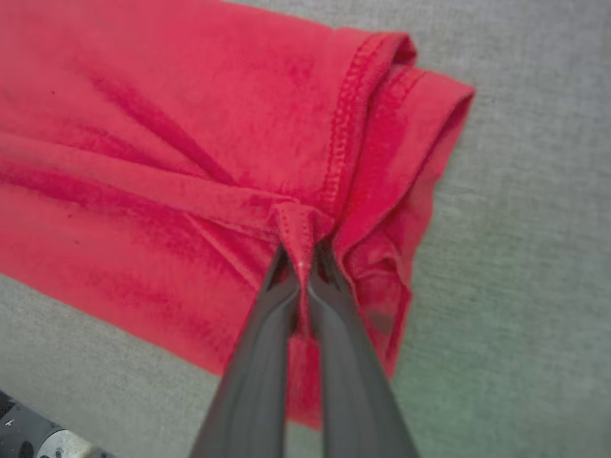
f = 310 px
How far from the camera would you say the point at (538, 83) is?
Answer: It's about 9.7 cm away.
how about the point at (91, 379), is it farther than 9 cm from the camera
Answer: Yep
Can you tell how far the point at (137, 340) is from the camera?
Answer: It's roughly 12.0 cm from the lens.
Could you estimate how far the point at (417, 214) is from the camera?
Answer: Approximately 9.9 cm.
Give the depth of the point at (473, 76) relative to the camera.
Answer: It's 10.0 cm away.
